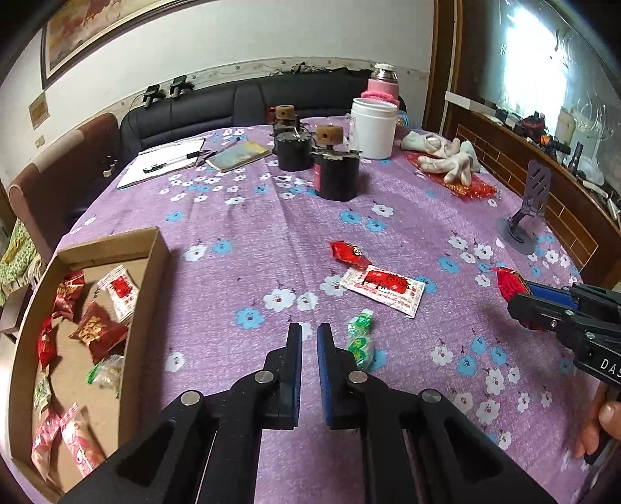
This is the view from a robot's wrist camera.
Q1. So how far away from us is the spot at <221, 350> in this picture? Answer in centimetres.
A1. 17.0 centimetres.

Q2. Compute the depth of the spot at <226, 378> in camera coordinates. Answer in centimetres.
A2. 15.5 centimetres.

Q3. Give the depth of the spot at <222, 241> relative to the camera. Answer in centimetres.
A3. 24.7 centimetres.

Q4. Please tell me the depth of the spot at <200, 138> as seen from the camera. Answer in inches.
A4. 19.5 inches.

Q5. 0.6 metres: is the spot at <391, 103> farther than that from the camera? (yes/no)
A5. No.

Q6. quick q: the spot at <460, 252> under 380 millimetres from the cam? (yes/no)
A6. Yes.

